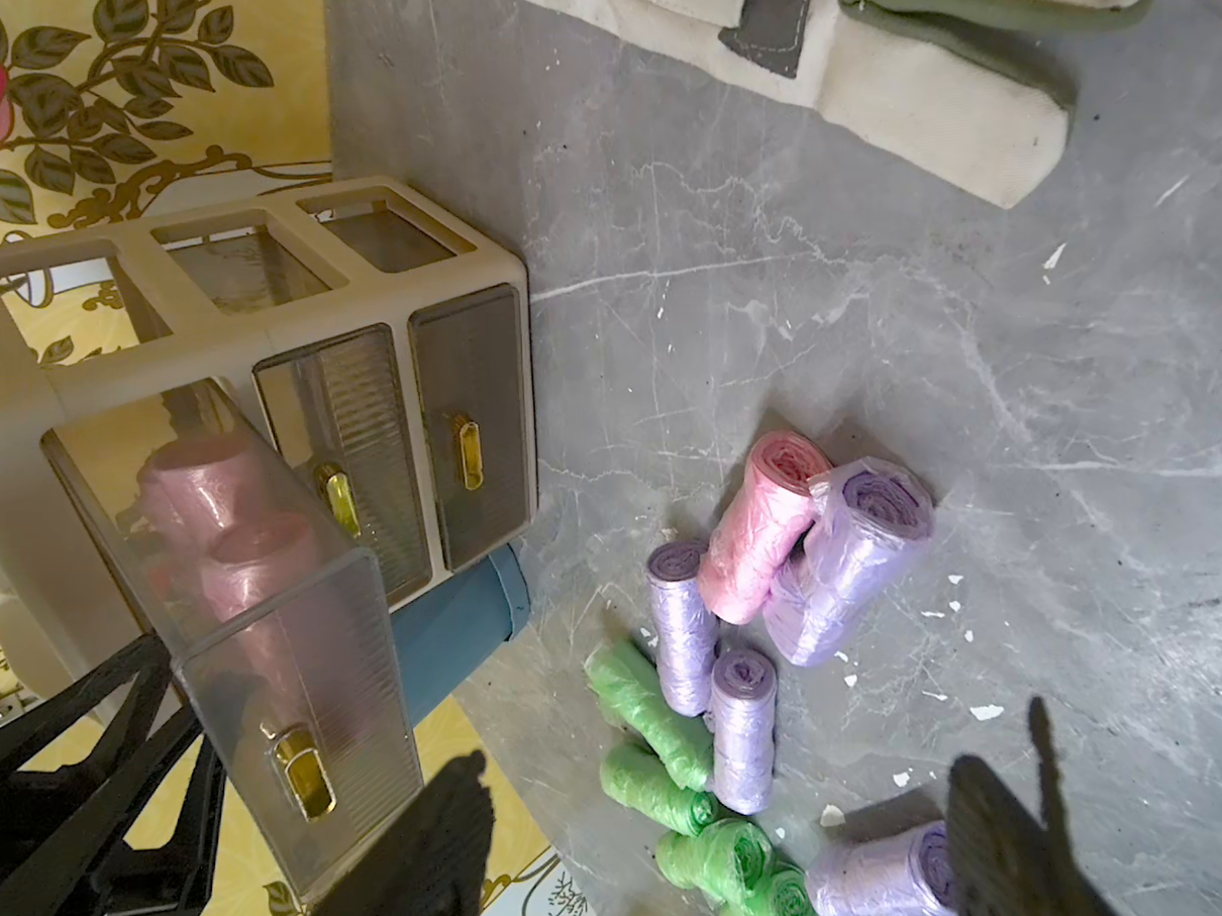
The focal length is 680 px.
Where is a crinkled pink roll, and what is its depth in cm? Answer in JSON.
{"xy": [770, 513], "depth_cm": 29.3}
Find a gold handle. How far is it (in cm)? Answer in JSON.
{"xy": [467, 424], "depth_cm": 40.8}
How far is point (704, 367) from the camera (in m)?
0.337
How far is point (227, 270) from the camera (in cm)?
36.8
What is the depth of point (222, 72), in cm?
48.8
